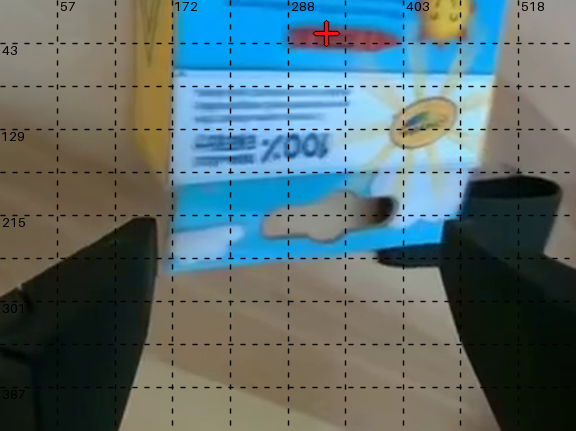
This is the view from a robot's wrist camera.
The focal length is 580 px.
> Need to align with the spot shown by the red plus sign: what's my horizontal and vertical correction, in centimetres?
right by 0.3 centimetres, up by 3.9 centimetres
